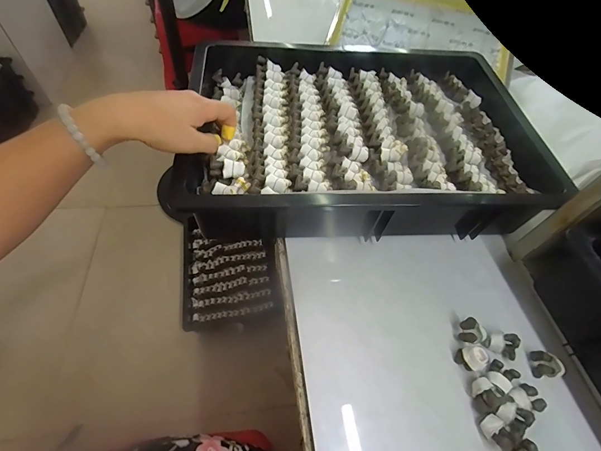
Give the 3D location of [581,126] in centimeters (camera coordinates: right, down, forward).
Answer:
(46.2, -16.3, 52.6)

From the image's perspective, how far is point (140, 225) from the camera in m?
1.23

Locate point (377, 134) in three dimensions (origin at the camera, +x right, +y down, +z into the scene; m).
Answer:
(0.100, -0.119, 0.417)

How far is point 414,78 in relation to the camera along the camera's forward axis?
0.51 m

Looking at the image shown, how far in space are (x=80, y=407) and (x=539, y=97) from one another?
135.2cm

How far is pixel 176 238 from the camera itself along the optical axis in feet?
4.00

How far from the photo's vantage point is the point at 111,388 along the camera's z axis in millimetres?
943

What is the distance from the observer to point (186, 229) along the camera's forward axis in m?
1.25

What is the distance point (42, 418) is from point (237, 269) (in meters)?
0.68

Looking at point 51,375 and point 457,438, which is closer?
point 457,438

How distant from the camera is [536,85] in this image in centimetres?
65.0

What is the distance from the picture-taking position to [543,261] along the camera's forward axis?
37.5 centimetres

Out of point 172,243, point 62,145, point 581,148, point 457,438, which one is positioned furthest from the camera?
point 172,243

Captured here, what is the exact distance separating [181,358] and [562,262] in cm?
101.4

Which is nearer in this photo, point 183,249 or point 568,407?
point 568,407

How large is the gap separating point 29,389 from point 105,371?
0.19 metres

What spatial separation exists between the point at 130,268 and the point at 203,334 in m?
0.36

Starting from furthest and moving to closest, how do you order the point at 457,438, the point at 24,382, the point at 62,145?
the point at 24,382 > the point at 457,438 > the point at 62,145

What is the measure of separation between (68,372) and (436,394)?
106.6 cm

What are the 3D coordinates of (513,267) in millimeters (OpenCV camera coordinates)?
(271, 54, 408)

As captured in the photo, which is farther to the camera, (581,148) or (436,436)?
(581,148)

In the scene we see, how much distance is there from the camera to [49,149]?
0.27m

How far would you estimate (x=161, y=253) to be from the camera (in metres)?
1.19
